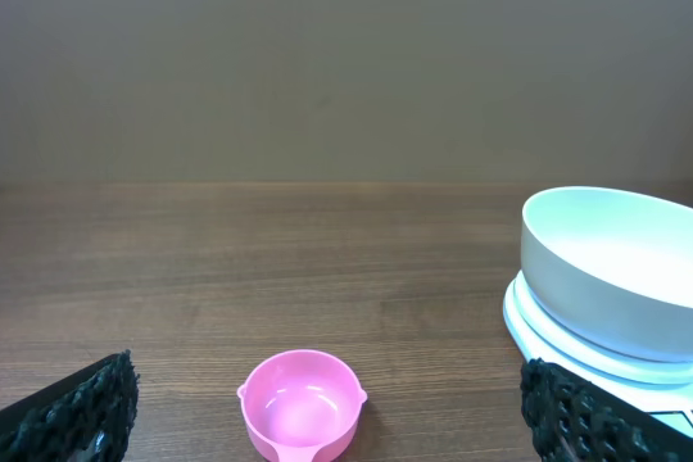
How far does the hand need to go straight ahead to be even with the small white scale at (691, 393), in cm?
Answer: 13.0 cm
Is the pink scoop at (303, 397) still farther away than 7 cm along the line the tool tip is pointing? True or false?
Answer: True
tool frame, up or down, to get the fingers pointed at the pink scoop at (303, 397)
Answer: Down
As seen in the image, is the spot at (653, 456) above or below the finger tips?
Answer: Below
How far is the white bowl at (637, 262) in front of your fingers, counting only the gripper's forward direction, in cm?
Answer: 24.3 cm
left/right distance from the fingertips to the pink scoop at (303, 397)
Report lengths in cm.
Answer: Left: 2.4 cm
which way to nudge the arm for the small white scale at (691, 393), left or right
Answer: Right
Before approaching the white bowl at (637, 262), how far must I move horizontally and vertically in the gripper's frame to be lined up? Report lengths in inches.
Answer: Right: 10.2 in / down: 4.4 in
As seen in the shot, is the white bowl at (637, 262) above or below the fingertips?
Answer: Above
